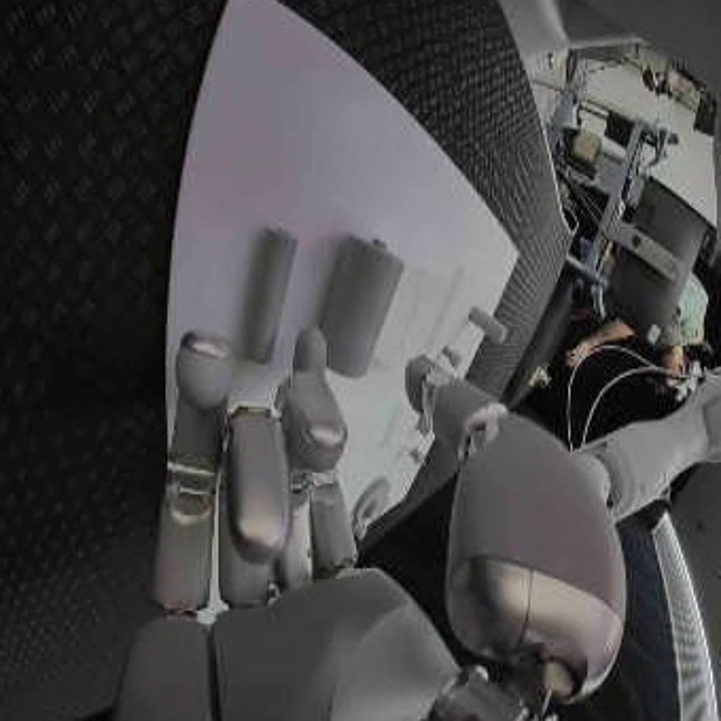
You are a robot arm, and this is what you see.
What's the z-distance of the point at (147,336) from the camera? 10.6 centimeters
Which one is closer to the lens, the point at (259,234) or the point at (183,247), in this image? the point at (183,247)
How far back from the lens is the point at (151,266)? 9.7 centimeters
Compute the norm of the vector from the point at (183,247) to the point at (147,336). 3.7 centimeters
